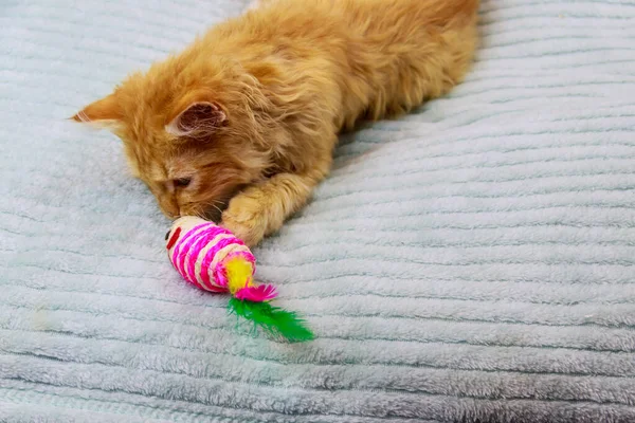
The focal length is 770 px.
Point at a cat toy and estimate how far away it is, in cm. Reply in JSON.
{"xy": [229, 275], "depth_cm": 46.1}
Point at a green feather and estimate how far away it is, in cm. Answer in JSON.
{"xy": [272, 319], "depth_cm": 45.1}
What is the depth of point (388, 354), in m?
0.449
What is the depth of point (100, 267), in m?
0.508
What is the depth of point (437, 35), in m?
0.657
